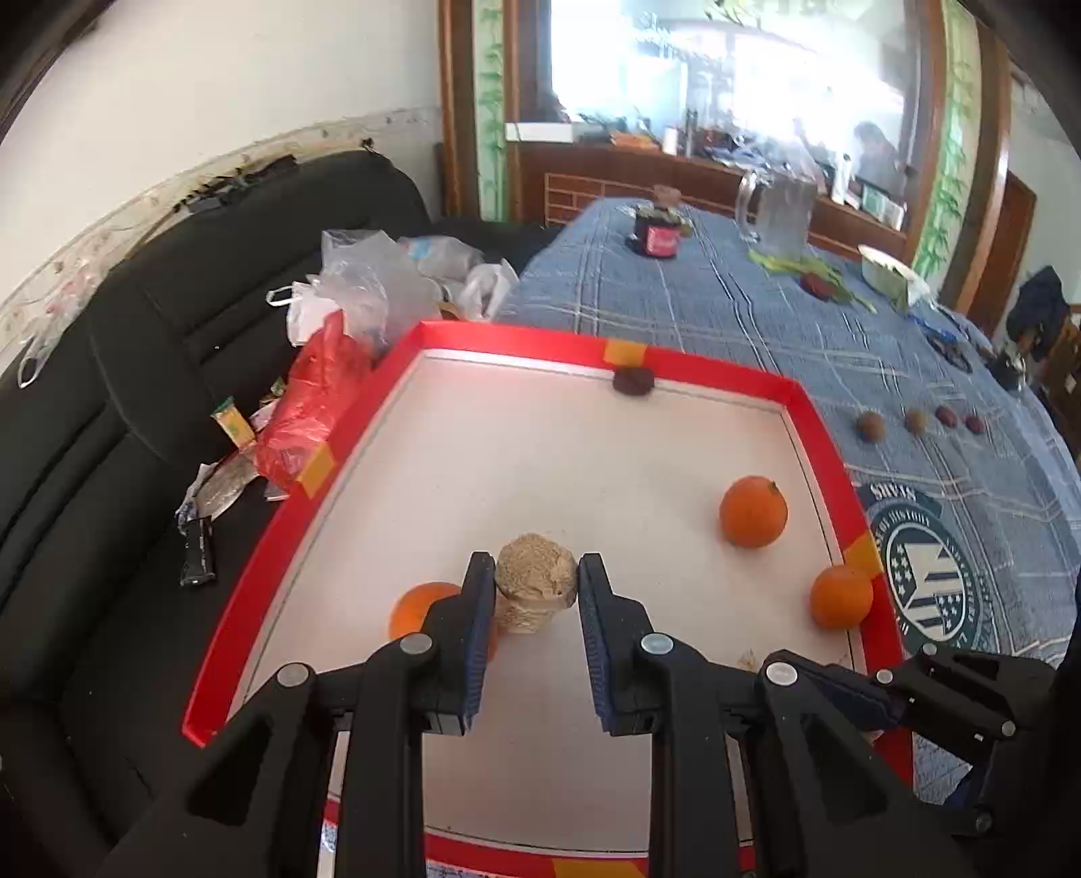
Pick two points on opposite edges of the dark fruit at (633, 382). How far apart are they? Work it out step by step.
True size: about 2.6 cm
Opposite edges: (612, 382), (654, 382)
Apparent size = 654 - 612 = 42 px
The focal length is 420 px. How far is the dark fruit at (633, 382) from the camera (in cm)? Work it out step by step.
Distance from the camera = focal length * true size / apparent size = 420 * 2.6 / 42 = 26.0 cm
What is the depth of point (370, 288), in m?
0.605
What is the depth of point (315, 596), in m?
0.147
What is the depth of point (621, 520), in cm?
18.6
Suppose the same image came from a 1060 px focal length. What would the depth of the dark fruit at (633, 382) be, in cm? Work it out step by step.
Distance from the camera = focal length * true size / apparent size = 1060 * 2.6 / 42 = 65.6 cm
